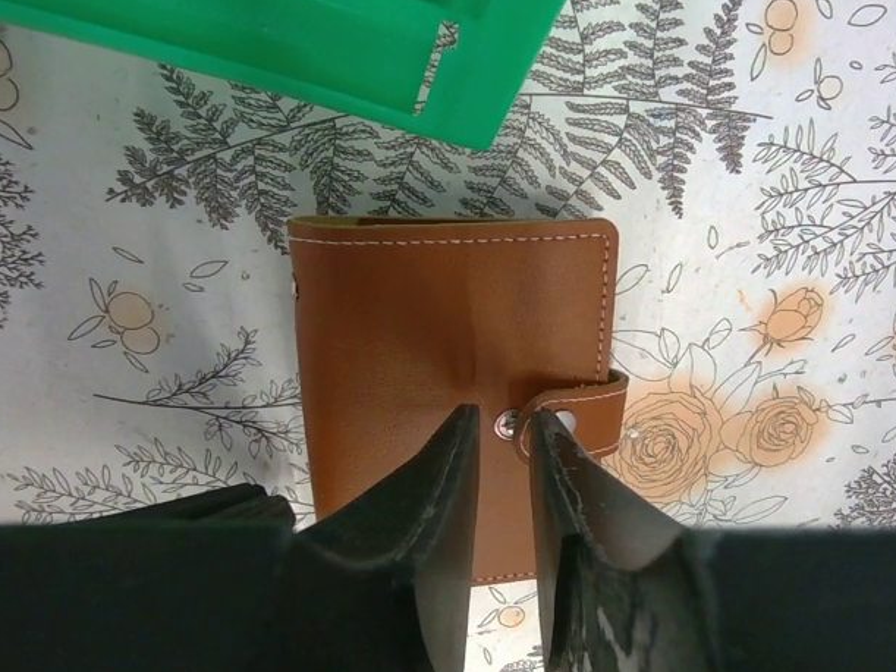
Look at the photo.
Prompt: Is the brown leather card holder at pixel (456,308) beyond where the jaws end up after a 0.05 metres advance along their pointing direction?
Response: nope

Prompt: sideways offset the brown leather card holder vs gripper
Tell me briefly.
Response: Just about 0.012 metres to the left.

Prompt: How far am I from the small green plastic bin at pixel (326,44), measured at the fingertips? Tell me briefly.
Response: The small green plastic bin is 0.086 metres away.

